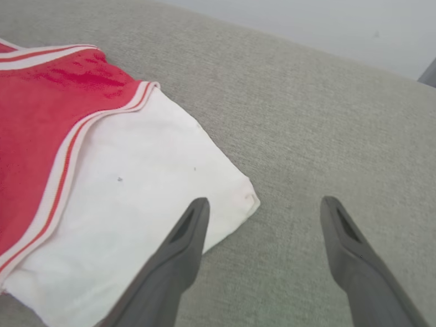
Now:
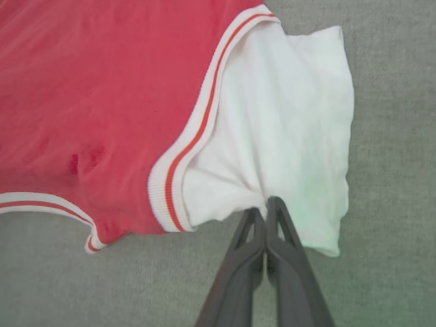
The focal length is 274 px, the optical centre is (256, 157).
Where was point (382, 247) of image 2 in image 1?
out of view
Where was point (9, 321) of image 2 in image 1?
out of view
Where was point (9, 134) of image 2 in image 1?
out of view
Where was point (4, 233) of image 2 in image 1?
out of view
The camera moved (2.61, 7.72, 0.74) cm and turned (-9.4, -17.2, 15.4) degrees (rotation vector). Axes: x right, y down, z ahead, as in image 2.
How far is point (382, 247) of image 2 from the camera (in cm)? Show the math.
Match in image 1: out of view, so can't triangulate
Depth ≈ 13.9 cm
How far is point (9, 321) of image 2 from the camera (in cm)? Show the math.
Match in image 1: out of view, so can't triangulate
Depth ≈ 20.3 cm
